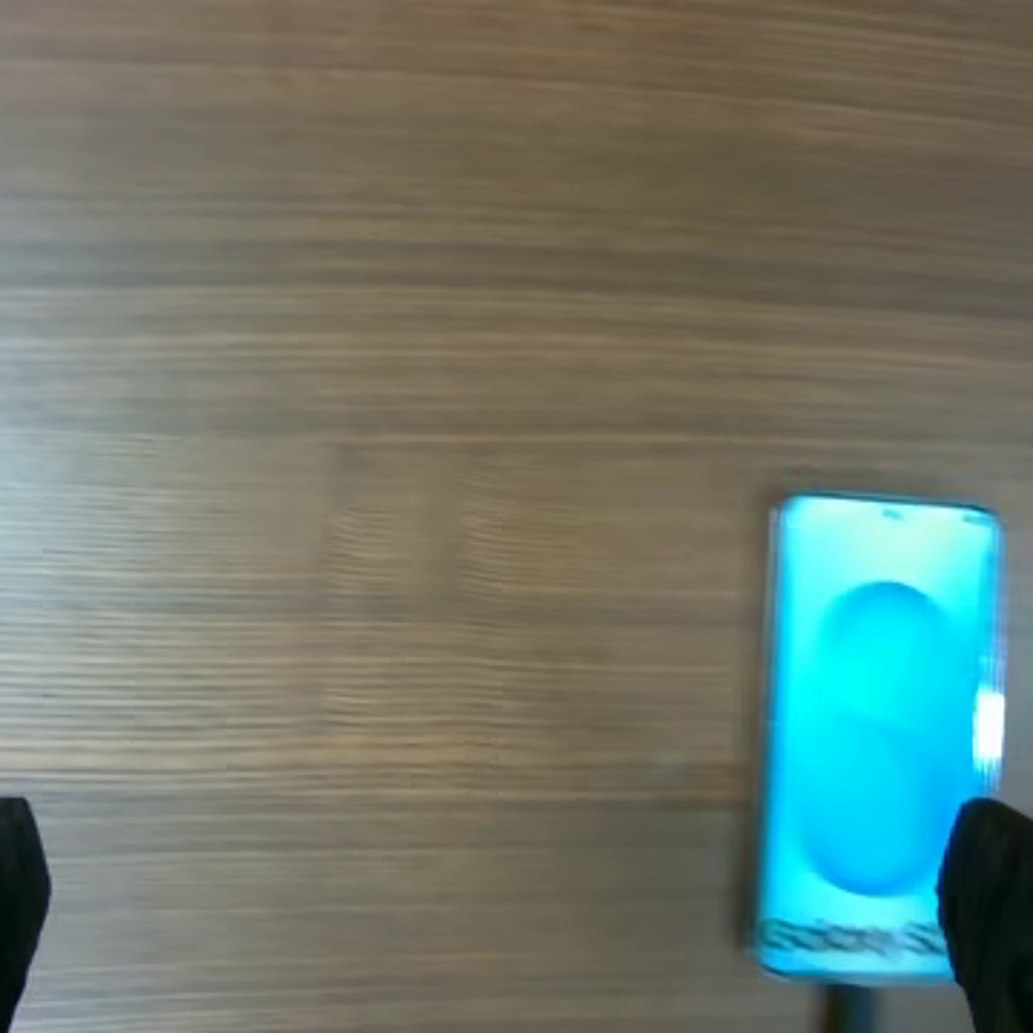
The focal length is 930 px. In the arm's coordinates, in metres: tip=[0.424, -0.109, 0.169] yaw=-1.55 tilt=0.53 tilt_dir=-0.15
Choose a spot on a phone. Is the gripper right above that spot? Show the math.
Phone: pixel (888, 692)
Going straight down, the gripper lands at: (435, 673)
Offset right in the picture ≈ 0.137 m
Offset up in the picture ≈ -0.005 m
Picture right, in the arm's axes = (cos(yaw), sin(yaw)) = (cos(-1.55), sin(-1.55)) = (0.021, -1.000)
Picture up, in the arm's axes = (-sin(yaw), cos(yaw)) = (1.000, 0.021)
Move = offset right × picture right + offset up × picture up = 0.137 × (0.021, -1.000) + (-0.005) × (1.000, 0.021) = (-0.002, -0.137) m
Target = tip + move = (0.424, -0.109) + (-0.002, -0.137) = (0.422, -0.246) m
Distance to move = √((-0.002)² + (-0.137)²) = 0.137 m
Lined up (within 0.02 m)? 0.137 ≥ 0.02, so no
